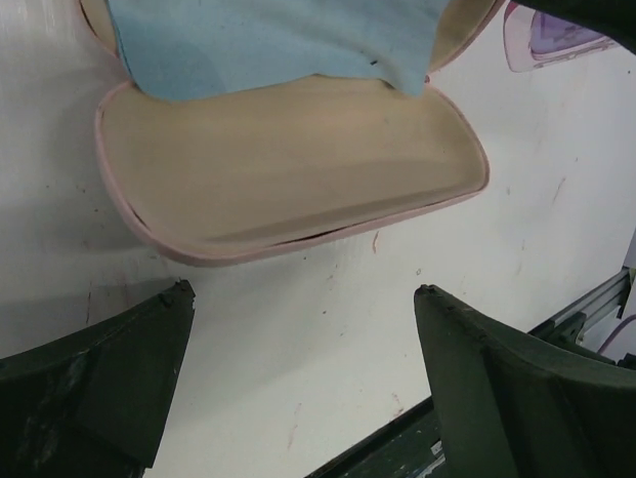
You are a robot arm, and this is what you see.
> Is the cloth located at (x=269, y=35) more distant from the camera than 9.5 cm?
yep
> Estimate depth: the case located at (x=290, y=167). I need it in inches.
about 5.8 in
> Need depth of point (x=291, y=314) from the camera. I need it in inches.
about 7.5 in
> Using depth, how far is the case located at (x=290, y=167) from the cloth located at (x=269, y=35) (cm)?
about 4.4 cm
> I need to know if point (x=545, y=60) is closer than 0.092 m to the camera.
nope
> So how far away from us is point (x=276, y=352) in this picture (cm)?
about 19.1 cm
